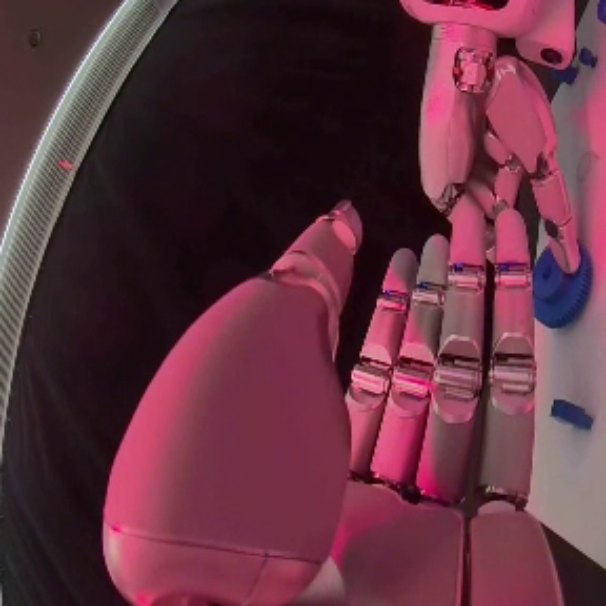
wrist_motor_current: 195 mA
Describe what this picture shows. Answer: A robot hand with jointed fingers is seen up close under pinkish light, with another robotic hand and blue parts on a white surface nearby.
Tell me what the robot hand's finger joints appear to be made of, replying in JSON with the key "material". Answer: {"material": "metal"}
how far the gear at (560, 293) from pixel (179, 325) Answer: 679 mm
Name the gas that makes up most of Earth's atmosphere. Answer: Nitrogen
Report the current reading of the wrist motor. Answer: The wrist motor current is 195 mA.
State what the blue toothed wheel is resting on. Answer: It is resting on a white surface.
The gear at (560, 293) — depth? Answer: 168 mm
